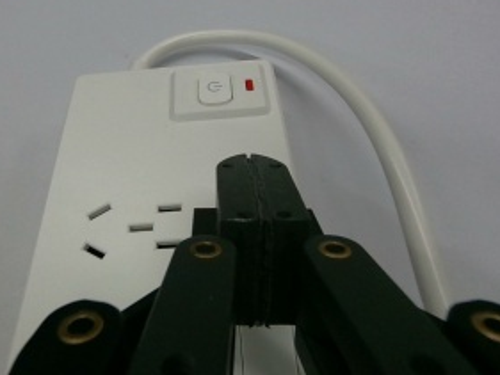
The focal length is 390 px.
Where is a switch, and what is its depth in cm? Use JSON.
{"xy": [214, 84], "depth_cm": 15.5}
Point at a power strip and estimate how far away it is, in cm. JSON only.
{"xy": [159, 121], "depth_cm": 14.8}
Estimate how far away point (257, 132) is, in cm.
14.1
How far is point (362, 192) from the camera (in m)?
0.153
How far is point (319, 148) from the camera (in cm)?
16.7
